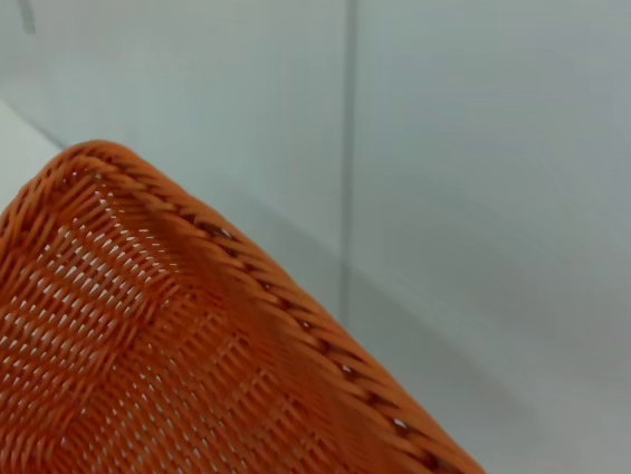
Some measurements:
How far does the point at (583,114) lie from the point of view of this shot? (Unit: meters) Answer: 0.256 meters
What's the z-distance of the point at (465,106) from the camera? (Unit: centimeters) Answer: 29.5 centimeters
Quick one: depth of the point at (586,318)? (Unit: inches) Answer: 11.4 inches
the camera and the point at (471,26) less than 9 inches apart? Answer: no
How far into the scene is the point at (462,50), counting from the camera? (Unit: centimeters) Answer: 28.5 centimeters
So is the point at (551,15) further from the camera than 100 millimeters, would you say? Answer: yes
